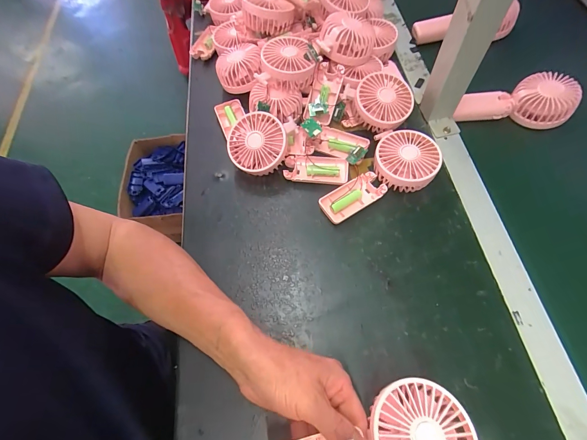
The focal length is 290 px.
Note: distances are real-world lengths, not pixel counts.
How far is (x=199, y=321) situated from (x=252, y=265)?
0.107 meters

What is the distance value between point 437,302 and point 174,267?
1.030 feet

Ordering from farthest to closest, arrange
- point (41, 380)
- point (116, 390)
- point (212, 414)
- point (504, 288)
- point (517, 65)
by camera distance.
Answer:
point (517, 65) → point (504, 288) → point (212, 414) → point (116, 390) → point (41, 380)

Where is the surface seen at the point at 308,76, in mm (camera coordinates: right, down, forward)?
(24, -225, 459)

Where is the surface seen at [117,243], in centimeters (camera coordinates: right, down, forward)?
(-20.3, 2.7, 33.7)

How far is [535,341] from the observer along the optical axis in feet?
1.088

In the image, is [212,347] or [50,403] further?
[212,347]

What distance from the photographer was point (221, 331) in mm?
290

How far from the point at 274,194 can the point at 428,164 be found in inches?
8.73

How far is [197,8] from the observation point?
64.7 cm

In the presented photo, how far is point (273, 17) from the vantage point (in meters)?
0.489

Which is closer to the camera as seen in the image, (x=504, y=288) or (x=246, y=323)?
(x=246, y=323)

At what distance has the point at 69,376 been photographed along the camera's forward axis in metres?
0.232

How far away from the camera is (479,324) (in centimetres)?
34.4

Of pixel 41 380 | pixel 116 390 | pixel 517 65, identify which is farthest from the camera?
pixel 517 65

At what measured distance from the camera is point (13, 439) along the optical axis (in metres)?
0.181

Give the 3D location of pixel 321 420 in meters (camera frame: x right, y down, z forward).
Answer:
(0.023, 0.167, 0.244)

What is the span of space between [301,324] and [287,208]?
16.2 cm

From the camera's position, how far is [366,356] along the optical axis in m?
0.339

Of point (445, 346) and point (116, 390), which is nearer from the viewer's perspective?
point (116, 390)

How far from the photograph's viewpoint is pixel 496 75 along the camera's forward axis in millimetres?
641

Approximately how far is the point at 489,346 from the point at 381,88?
0.369 meters

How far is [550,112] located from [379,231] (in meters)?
0.338
